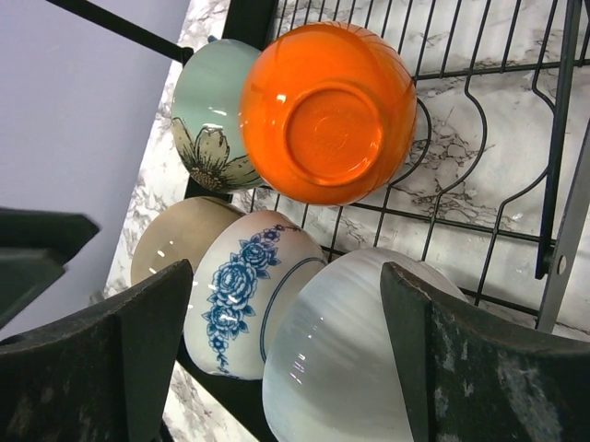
Need depth of the orange bowl located at (328, 101) from the camera. Answer: around 18.5 cm
The teal bowl located at (206, 101) is how far from the camera? Answer: around 24.3 cm
How far are the tips of the gripper jaws from the beige bowl located at (182, 232)? Answer: around 13.4 cm
Which way should I jog the tool to line it up with the teal bowl located at (206, 101), left or right? Answer: left
Compute the distance along the gripper's forward axis from the finger tips to the white bowl located at (253, 272). Answer: around 2.9 cm
Estimate the left/right move needed to align the gripper with the orange bowl located at (328, 101). Answer: right: 2.2 cm
How far to the left or right of where the gripper is pointing is the white bowl located at (253, 272)? Answer: left: 1.9 cm
